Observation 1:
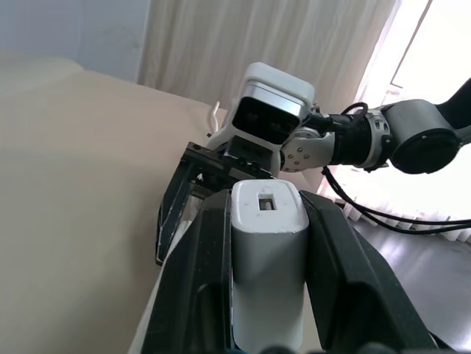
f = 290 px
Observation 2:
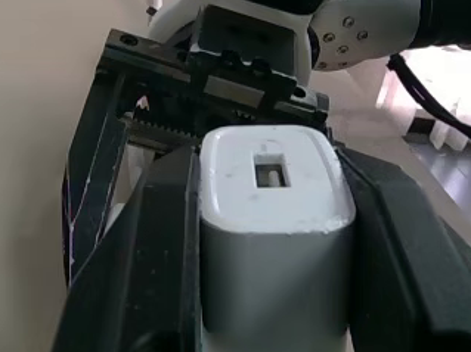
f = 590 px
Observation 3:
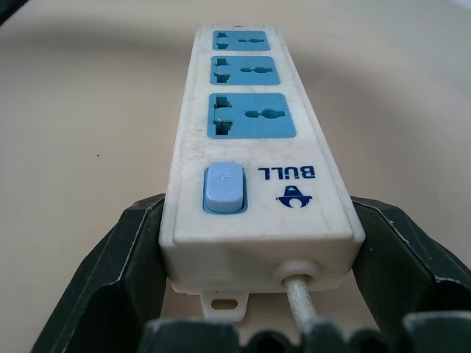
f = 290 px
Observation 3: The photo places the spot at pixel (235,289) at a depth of nine centimetres.
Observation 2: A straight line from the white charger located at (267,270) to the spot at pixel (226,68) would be eleven centimetres long.
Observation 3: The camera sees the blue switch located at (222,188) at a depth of eight centimetres.
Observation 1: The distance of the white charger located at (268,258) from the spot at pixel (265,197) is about two centimetres.
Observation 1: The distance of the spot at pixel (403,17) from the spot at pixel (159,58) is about one hundred eleven centimetres.
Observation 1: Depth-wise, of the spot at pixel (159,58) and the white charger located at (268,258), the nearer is the white charger located at (268,258).
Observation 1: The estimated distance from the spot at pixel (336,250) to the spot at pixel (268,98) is thirteen centimetres.
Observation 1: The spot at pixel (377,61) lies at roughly one hundred thirty-eight centimetres from the camera.
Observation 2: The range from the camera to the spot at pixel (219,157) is nine centimetres.
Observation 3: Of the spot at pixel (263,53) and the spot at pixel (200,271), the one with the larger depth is the spot at pixel (263,53).
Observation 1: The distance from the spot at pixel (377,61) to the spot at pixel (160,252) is one hundred fifty-three centimetres.
